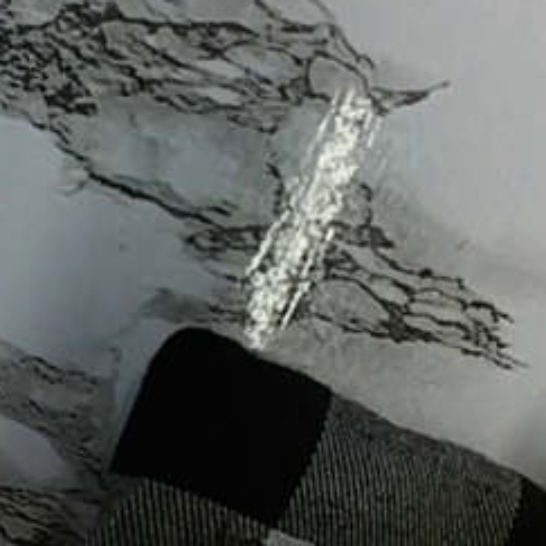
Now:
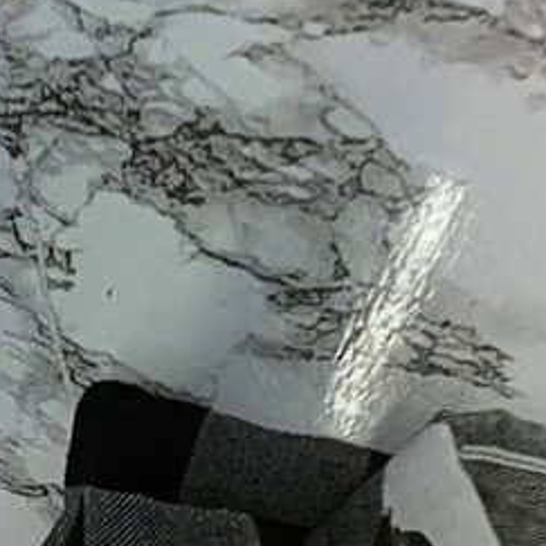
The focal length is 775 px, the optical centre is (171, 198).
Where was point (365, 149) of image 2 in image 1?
[313, 38]
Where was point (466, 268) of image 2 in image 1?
[450, 199]
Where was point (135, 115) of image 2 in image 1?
out of view
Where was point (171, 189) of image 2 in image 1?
[52, 94]
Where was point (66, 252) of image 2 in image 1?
out of view
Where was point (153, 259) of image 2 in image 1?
[28, 190]
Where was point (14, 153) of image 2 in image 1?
out of view
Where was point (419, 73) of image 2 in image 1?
out of view
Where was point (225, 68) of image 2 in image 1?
out of view
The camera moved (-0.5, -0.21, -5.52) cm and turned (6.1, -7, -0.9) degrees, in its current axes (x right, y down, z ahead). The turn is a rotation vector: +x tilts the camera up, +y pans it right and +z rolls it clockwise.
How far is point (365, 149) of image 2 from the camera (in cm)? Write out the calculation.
Match in image 1: (313, 38)
Lens distortion: small
Without the rotation = (313, 38) rotated by (-6.1, 7, 0.9) degrees = (412, 122)
Shift in x = 412 - 365 = 47 px
Pixels from centre = 412 - 171 = 241 px
Depth = (focal length · move right - pixels from centre · move ahead) / shift = (775 · (-0.5) - 241 · (-5.52)) / 47 = (-387.5 - (-1330.32)) / 47 = 942.82 / 47 = 20.1 cm
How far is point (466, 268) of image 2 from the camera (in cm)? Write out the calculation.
Match in image 1: (450, 199)
Lens distortion: too large to triangulate
Depth by eye ≈ 19.4 cm
